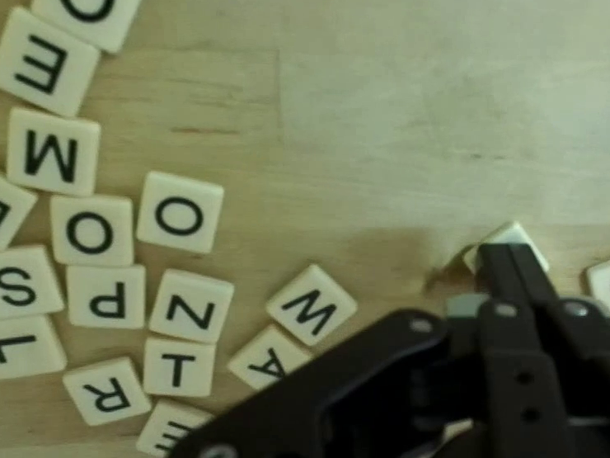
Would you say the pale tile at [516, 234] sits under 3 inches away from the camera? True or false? False.
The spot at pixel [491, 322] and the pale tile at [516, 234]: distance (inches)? About 2.1 inches apart.
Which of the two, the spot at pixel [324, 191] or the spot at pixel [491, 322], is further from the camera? It would be the spot at pixel [324, 191].
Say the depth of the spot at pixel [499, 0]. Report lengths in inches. Estimated at 5.5 inches.
